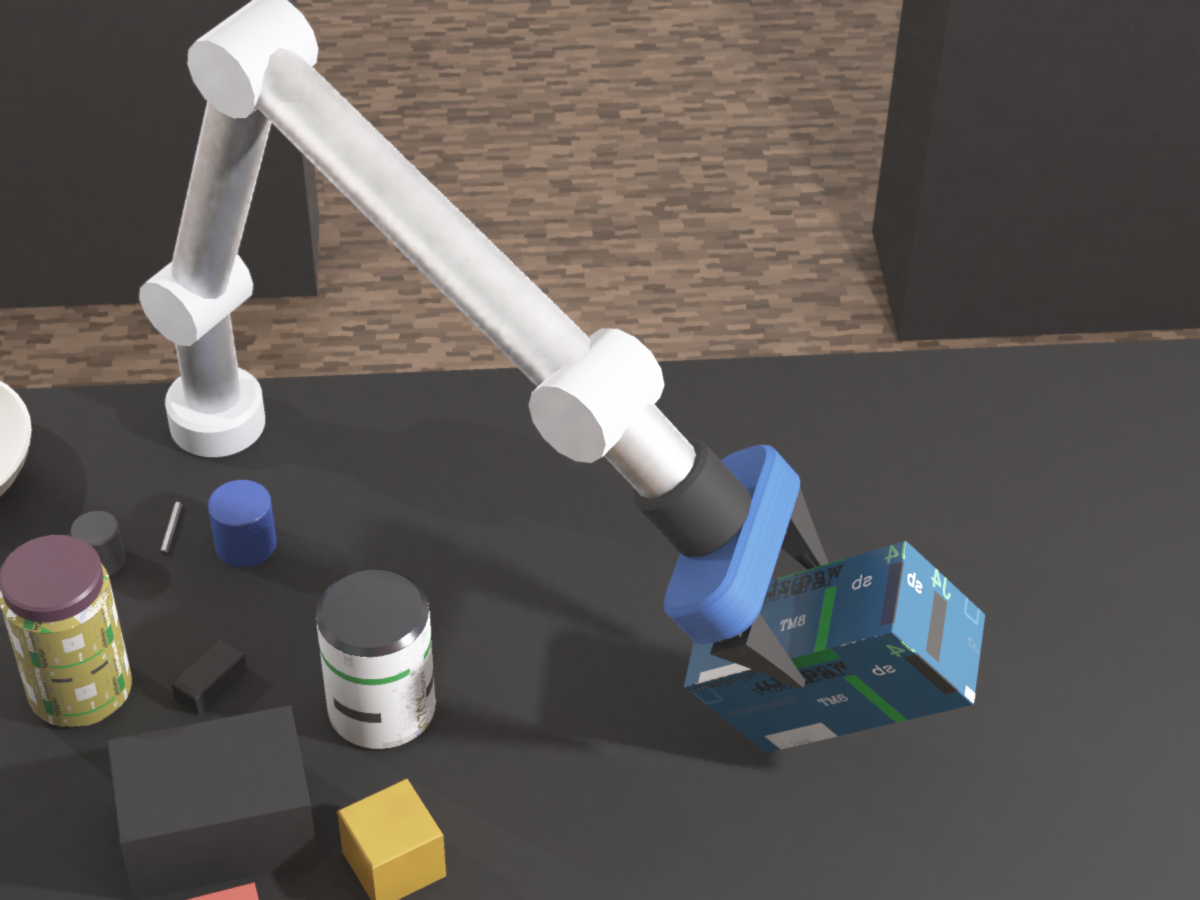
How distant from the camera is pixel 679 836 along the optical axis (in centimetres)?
146.7

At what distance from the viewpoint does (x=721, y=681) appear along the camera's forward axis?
1.42 meters

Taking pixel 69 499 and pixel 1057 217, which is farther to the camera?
pixel 1057 217

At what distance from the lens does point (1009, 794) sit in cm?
149.3

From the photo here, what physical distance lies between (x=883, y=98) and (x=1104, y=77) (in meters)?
0.69

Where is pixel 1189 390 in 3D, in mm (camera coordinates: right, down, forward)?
(467, -47, 1760)

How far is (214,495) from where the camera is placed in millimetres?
1606

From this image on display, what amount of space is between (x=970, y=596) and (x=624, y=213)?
1.58 m

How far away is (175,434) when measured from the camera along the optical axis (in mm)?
1693

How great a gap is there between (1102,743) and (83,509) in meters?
0.76

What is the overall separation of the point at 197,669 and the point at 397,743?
0.495 feet

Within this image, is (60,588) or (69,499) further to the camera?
(69,499)

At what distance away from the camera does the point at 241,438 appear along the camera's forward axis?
1.69 meters

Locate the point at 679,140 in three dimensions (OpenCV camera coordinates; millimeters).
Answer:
(115, -449, 3224)

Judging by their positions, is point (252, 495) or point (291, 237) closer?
point (252, 495)

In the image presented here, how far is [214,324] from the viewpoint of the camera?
160.8 cm

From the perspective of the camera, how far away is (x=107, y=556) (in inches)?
62.92
